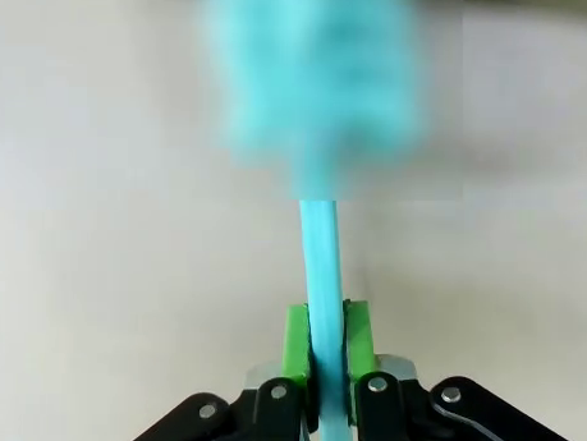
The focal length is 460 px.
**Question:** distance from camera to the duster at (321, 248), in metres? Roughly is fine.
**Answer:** 0.12 metres

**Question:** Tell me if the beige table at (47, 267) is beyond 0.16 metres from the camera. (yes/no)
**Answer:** yes

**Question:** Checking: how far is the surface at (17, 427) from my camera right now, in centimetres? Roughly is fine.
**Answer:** 35 centimetres

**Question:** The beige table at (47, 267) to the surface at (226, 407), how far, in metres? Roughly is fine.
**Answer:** 0.27 metres

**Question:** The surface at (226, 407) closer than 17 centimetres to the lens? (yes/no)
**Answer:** yes

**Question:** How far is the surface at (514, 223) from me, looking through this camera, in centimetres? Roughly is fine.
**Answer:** 21 centimetres

